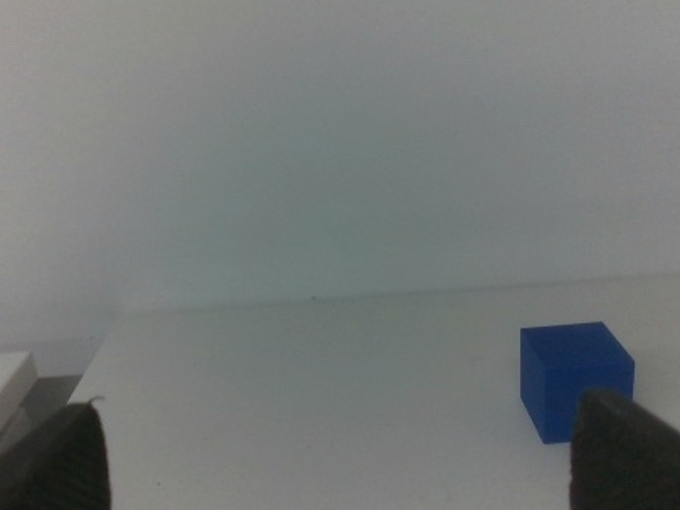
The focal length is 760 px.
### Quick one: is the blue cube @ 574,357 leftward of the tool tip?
No.

